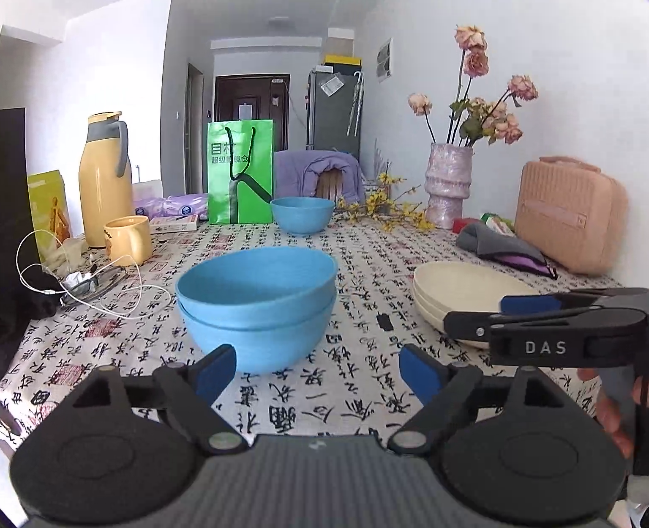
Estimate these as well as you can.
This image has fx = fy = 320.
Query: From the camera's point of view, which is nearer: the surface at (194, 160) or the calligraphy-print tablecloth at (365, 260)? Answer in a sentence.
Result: Comparing how far the surface at (194, 160) and the calligraphy-print tablecloth at (365, 260) are from the camera, the nearer is the calligraphy-print tablecloth at (365, 260).
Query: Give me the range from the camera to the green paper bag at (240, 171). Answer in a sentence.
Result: As far as I can tell, the green paper bag at (240, 171) is 75.3 cm from the camera.
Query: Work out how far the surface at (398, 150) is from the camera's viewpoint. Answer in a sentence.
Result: From the viewpoint of this photo, the surface at (398, 150) is 216.0 cm away.
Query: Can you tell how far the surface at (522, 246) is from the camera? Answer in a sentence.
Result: From the viewpoint of this photo, the surface at (522, 246) is 58.3 cm away.
